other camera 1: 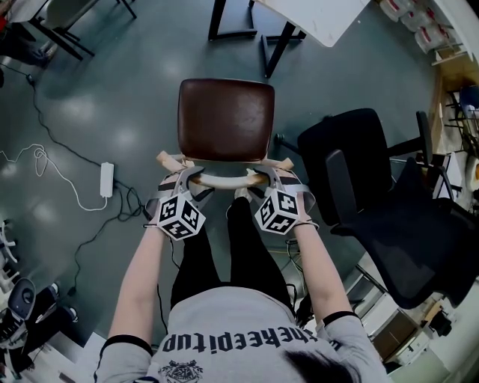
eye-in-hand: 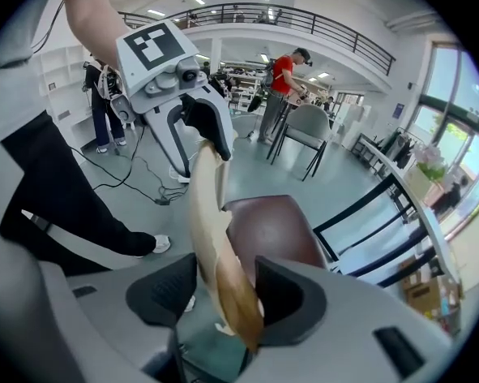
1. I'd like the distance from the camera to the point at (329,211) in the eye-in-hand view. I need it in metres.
1.19 m from the camera.
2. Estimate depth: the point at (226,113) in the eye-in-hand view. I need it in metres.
Roughly 0.17 m from the viewpoint.
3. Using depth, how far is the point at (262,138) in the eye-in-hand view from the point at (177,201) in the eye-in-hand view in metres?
I get 1.63 m.
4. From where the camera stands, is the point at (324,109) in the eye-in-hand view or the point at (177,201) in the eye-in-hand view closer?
The point at (177,201) in the eye-in-hand view is the nearer one.
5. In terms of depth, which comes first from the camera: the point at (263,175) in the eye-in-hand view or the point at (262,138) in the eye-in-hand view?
Closer: the point at (263,175) in the eye-in-hand view
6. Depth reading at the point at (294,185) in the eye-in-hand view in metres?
The camera is 1.35 m from the point at (294,185) in the eye-in-hand view.
